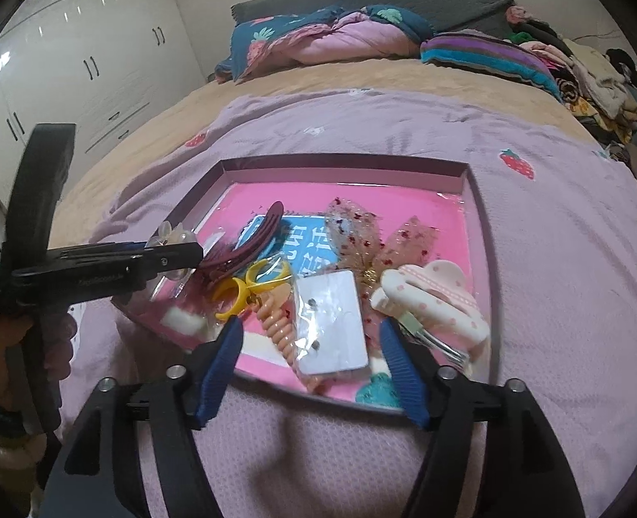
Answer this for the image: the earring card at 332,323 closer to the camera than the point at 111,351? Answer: Yep
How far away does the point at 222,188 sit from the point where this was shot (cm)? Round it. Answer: 32 centimeters
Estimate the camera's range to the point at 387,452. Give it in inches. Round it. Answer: 5 inches
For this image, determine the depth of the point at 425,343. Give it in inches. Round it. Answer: 5 inches
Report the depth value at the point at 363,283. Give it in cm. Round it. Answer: 17 centimeters
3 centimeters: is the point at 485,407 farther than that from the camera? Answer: Yep
